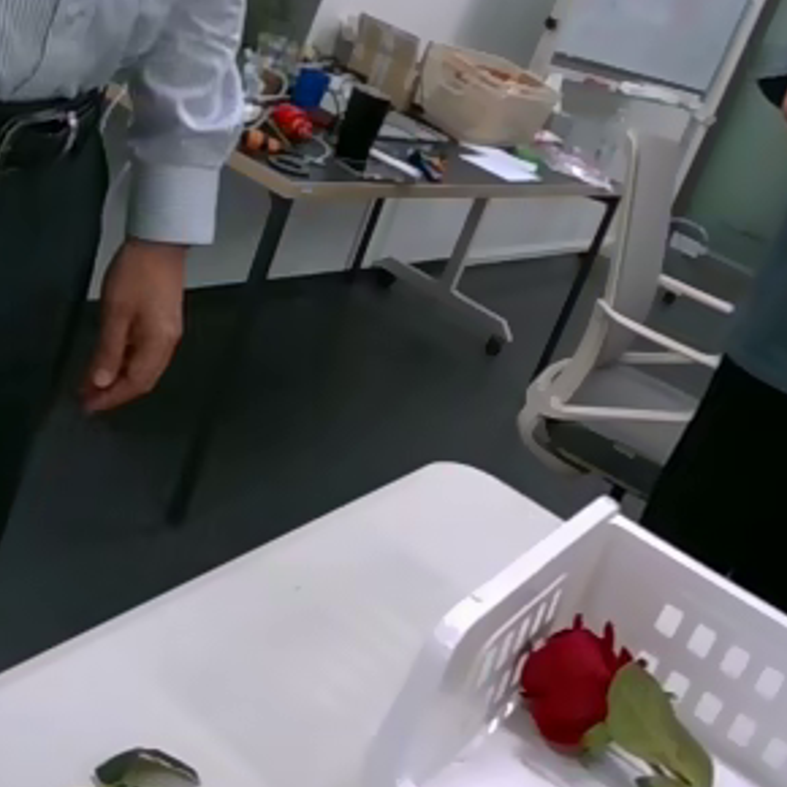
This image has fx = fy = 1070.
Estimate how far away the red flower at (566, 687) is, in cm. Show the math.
True size: about 6.7 cm
Edges: (535, 720), (611, 643)
Size in pixels = sqrt((611 - 535)^2 + (720 - 643)^2) = 108 px
Distance from the camera = focal length * true size / size in pixels = 1070 * 6.7 / 108 = 66.4 cm
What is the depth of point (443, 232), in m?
4.01
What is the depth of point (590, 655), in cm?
65.0
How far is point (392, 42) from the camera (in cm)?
285.8
